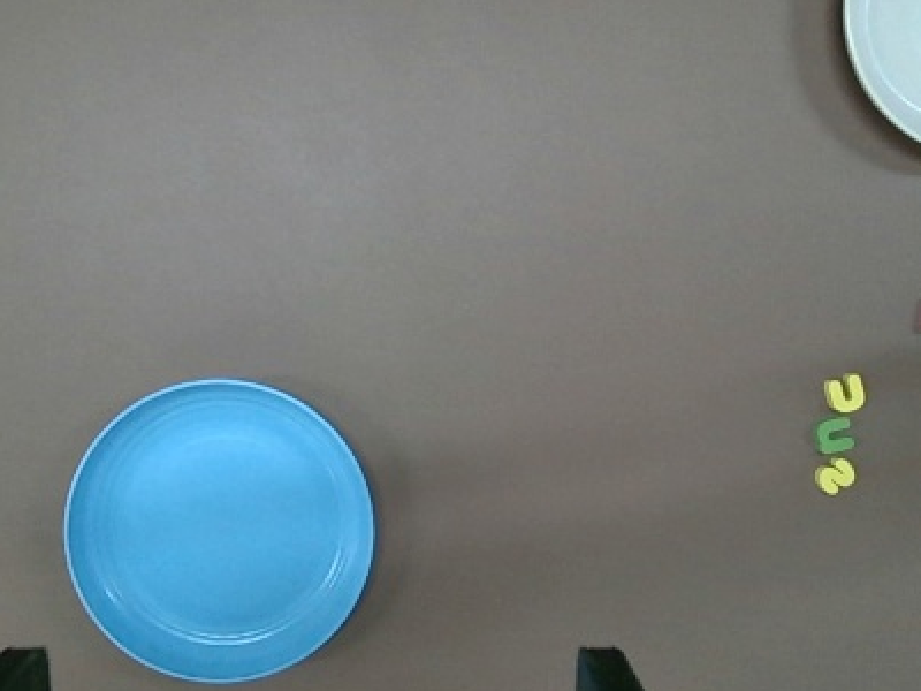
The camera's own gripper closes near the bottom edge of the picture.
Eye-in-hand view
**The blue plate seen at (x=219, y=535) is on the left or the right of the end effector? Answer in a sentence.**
Horizontally, the blue plate seen at (x=219, y=535) is offset from the gripper to the left.

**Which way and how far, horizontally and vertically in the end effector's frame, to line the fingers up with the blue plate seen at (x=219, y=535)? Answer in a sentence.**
The sideways and vertical offset from the gripper's axis to the blue plate seen at (x=219, y=535) is 9.2 cm left and 11.3 cm down.

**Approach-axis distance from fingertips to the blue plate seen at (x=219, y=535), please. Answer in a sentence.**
Along the gripper's pointing direction, the blue plate seen at (x=219, y=535) lies ahead of the fingertips by 41.9 cm.

